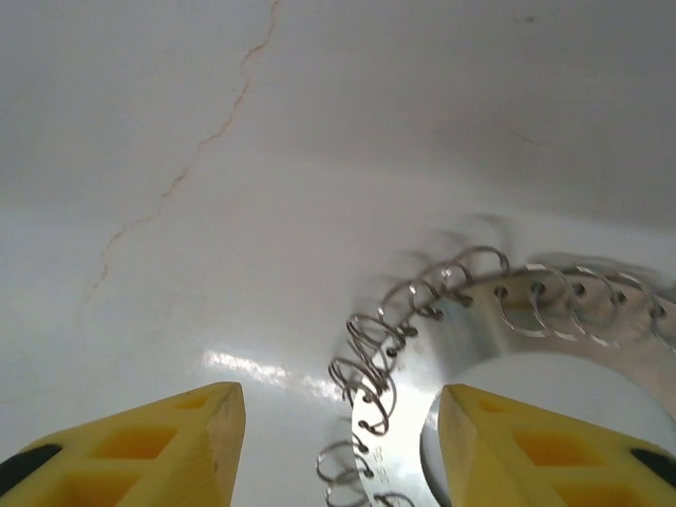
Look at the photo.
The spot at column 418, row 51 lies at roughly 0.130 m from the camera.
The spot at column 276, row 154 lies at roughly 0.153 m from the camera.
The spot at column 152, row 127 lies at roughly 0.165 m from the camera.
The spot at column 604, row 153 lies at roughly 0.122 m from the camera.
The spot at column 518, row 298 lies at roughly 0.137 m from the camera.
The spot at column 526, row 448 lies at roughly 0.071 m from the camera.
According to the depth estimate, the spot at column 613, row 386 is 0.136 m from the camera.
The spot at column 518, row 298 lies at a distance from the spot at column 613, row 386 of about 0.043 m.
